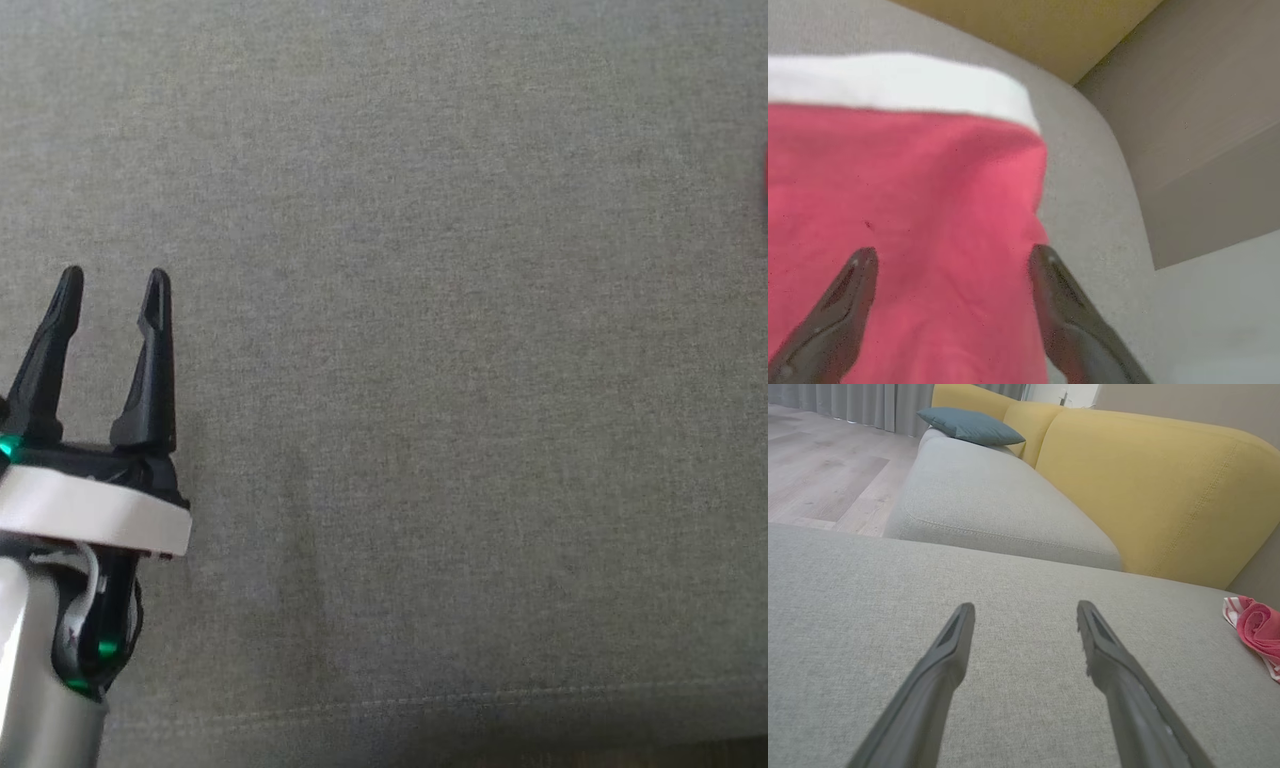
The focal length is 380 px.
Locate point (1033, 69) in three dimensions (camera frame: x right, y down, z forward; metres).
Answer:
(0.008, -0.129, 0.425)

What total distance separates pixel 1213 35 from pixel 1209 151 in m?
0.11

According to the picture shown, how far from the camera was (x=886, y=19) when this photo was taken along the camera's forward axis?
31.5 centimetres

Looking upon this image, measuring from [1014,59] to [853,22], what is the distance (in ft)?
0.57

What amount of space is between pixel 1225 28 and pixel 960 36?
24.3cm

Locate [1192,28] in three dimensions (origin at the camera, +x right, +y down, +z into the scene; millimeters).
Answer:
(162, -159, 421)

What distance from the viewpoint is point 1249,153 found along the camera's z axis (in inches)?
14.72

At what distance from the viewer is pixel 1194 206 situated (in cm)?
44.6

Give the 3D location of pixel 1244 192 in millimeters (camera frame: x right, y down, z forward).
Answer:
(219, 2, 428)

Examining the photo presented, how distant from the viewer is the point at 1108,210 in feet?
1.20

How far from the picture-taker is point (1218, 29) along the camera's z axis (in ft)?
1.31

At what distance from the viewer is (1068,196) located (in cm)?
33.0

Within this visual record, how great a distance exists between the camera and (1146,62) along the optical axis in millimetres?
458

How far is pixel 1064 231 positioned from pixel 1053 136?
0.11 metres

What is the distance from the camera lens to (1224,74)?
0.39 m

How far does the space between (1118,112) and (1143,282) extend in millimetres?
214

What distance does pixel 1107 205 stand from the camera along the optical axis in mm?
368

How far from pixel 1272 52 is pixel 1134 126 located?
0.14m
